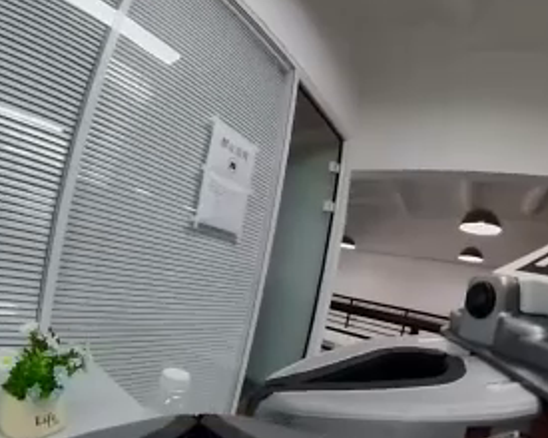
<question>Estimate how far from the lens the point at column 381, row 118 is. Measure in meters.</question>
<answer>~2.799 meters</answer>
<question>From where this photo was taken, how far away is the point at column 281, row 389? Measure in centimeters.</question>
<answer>~10.8 centimeters</answer>
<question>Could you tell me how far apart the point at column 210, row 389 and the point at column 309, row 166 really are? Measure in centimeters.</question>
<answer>~200.7 centimeters</answer>
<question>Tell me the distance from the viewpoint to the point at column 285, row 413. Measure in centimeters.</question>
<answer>~9.5 centimeters</answer>
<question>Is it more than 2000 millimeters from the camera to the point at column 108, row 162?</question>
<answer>no</answer>
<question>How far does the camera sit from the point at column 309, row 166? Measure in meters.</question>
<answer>~2.724 meters</answer>
